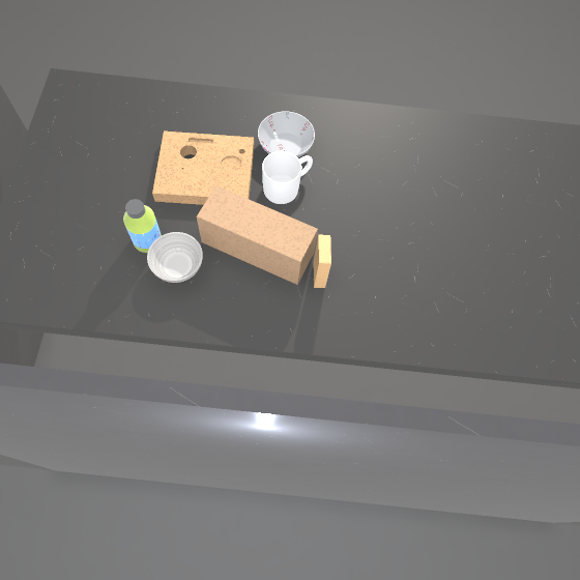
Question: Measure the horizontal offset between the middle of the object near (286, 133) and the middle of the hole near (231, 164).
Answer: 4.9 inches

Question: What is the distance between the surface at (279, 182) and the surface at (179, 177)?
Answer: 7.6 inches

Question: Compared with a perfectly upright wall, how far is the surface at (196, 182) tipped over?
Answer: 90 degrees

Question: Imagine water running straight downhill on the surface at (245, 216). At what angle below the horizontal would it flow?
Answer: 0 degrees

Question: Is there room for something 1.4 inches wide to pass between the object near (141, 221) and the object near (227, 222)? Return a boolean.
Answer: True

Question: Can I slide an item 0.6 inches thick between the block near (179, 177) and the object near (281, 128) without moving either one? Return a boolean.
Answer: False

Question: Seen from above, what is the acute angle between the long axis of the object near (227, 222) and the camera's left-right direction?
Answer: 25 degrees

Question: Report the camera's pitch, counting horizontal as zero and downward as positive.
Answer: 66 degrees

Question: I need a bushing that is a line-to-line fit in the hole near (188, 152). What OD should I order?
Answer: 1.3 inches

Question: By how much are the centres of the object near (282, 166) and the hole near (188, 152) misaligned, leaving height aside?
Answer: 7.4 inches

